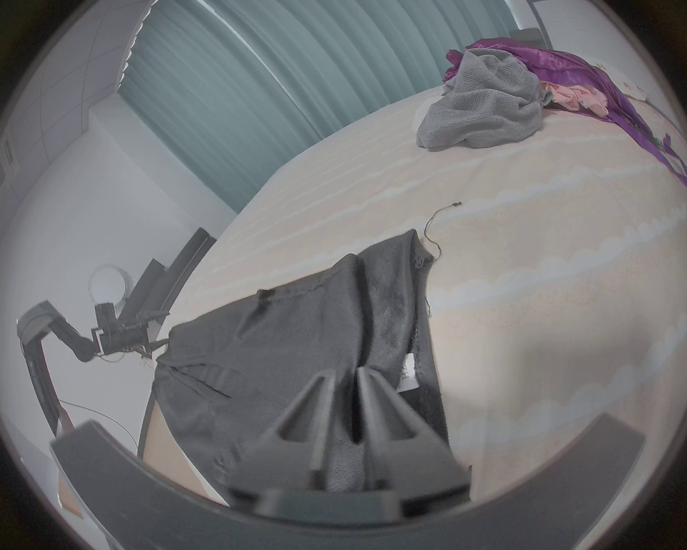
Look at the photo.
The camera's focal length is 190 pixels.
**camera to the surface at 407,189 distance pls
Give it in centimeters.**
Roughly 20.0 cm

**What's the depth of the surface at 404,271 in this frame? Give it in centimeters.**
Roughly 12.6 cm

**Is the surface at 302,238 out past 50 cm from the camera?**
No

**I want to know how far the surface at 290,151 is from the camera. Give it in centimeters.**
Roughly 136.8 cm

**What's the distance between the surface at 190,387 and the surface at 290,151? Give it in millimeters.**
Roughly 1702 mm

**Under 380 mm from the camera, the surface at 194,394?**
Yes

